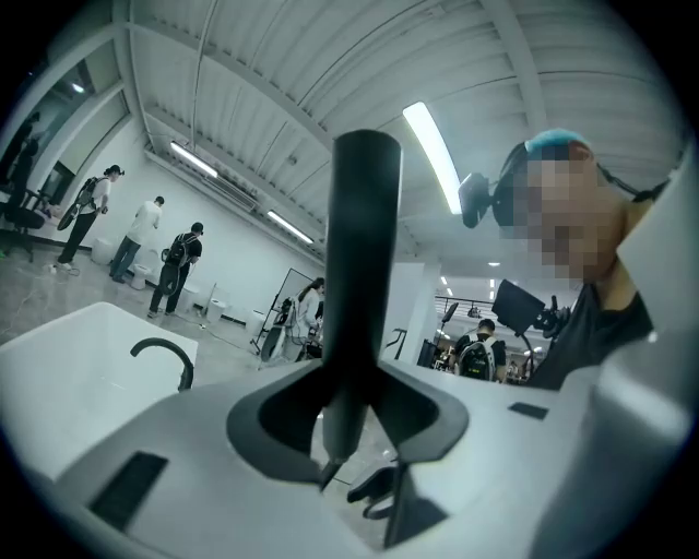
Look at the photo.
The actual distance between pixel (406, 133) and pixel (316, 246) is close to 3.39 m.
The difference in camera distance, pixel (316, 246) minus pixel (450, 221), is 2.28 m.
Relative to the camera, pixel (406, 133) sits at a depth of 1.19 m.
